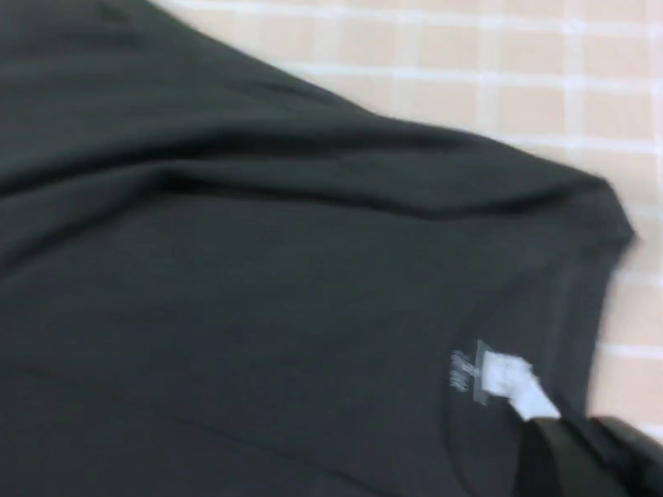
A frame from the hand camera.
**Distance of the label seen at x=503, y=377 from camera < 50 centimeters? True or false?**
True.

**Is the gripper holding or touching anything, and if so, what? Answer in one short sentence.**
The dark gripper tip at the bottom right is over or against the dark cloth, but the blur makes it unclear whether it's gripping it.

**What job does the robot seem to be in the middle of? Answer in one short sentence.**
It seems to be handling a dark garment, perhaps to fold or straighten it.

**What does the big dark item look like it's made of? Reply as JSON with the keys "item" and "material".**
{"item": "dark garment", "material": "fabric"}

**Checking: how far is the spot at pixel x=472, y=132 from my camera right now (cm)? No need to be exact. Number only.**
43

